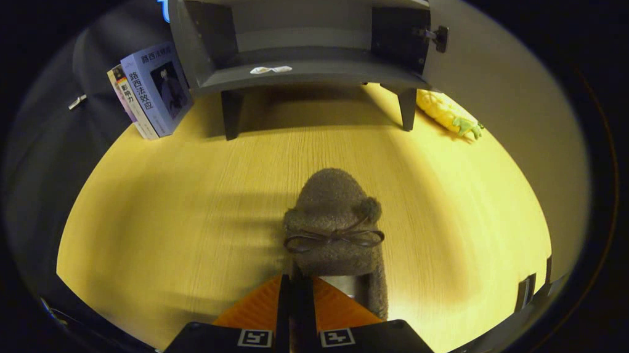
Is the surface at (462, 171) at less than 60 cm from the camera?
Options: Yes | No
Yes
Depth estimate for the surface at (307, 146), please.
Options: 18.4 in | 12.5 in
12.5 in
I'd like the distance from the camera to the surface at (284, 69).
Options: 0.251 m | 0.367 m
0.251 m
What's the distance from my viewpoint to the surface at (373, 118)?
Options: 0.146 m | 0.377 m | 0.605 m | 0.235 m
0.377 m
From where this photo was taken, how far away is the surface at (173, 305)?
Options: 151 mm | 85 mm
151 mm
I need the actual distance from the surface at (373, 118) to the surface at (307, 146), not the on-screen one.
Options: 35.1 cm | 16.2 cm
16.2 cm
